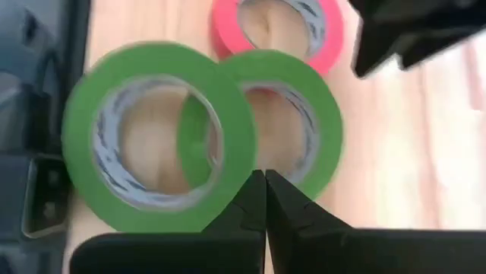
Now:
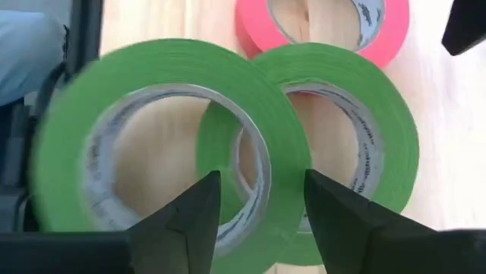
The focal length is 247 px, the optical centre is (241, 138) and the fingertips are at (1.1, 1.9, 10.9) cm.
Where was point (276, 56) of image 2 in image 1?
[241, 60]
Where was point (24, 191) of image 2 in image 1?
[32, 152]
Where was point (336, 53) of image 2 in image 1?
[289, 61]
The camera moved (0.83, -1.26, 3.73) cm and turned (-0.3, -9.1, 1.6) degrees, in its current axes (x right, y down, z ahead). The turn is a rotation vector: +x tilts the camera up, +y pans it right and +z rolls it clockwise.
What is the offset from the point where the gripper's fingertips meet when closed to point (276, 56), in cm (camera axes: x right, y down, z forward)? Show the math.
Same point in image 1: (241, 60)
Lens distortion: small
Without the rotation = (241, 60) rotated by (0.3, 9.1, -1.6) degrees = (278, 57)
Disparity in x = 278 − 276 = 2 px, too small to triangulate
Depth by eye ≈ 12.8 cm
Right of the camera = (x − centre x) × depth ÷ focal length = (276 − 241) × 12.8 ÷ 247 = 1.8 cm
Down from the camera = (y − centre y) × depth ÷ focal length = (56 − 138) × 12.8 ÷ 247 = -4.2 cm
Offset = (right, down, depth) − fingertips = (1.8, -4.2, 12.8) − (1.1, 1.9, 10.9) = (0.7, -6.1, 1.9) cm
Between the fingers? no
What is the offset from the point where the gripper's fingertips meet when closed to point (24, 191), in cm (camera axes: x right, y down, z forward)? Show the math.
Same point in image 1: (32, 152)
Lens distortion: small
Without the rotation = (32, 152) rotated by (0.3, 9.1, -1.6) degrees = (92, 154)
Disparity in x = 92 − 24 = 68 px
Pixels from centre = 92 − 241 = -149 px
Depth = (focal length × move right − pixels from centre × move ahead) ÷ disparity = (247 × 0.83 − (-149) × 3.73) ÷ 68 = (205.01 − (-555.77)) ÷ 68 = 760.78 ÷ 68 = 11.2 cm
Right of the camera = (x − centre x) × depth ÷ focal length = (24 − 241) × 11.2 ÷ 247 = -9.8 cm
Down from the camera = (y − centre y) × depth ÷ focal length = (191 − 138) × 11.2 ÷ 247 = 2.4 cm
Offset = (right, down, depth) − fingertips = (-9.8, 2.4, 11.2) − (1.1, 1.9, 10.9) = (-10.9, 0.5, 0.3) cm
Between the fingers? no
